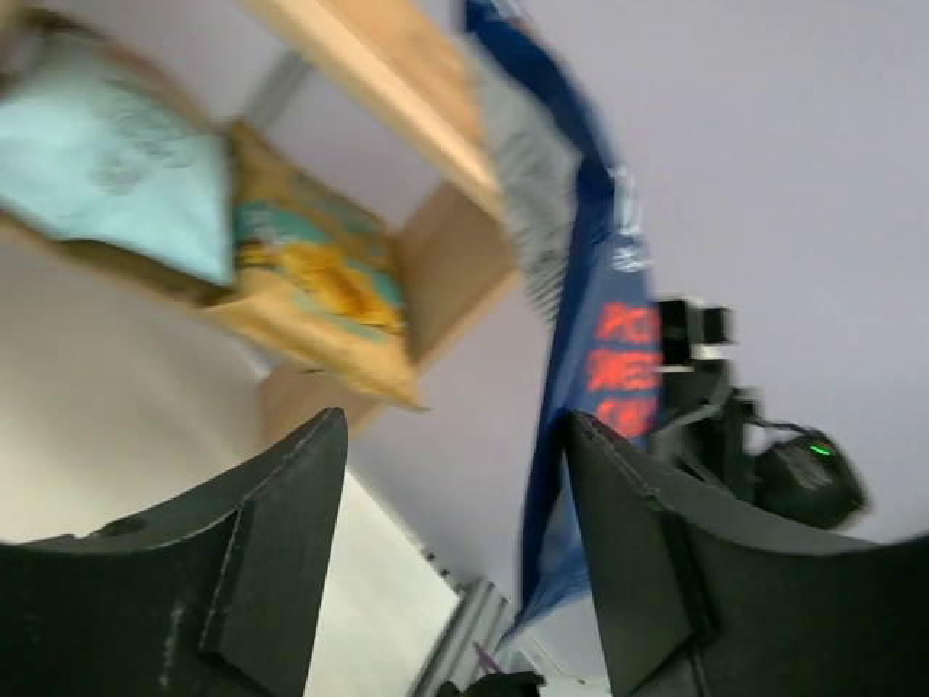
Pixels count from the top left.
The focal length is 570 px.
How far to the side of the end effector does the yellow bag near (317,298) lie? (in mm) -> 123 mm left
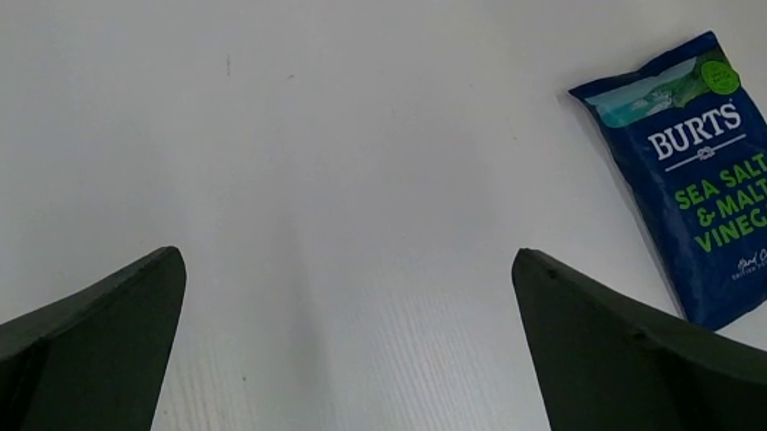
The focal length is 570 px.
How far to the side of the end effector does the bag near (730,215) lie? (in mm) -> 257 mm right
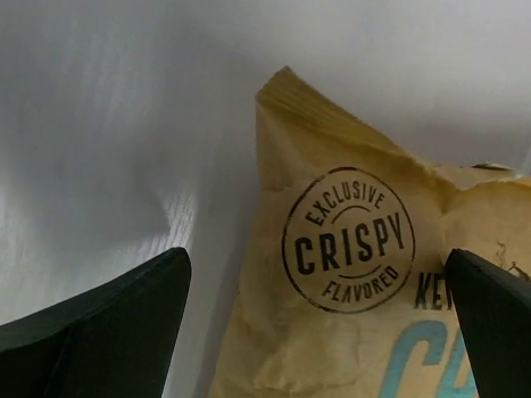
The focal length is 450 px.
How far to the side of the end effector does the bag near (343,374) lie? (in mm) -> 8 mm right
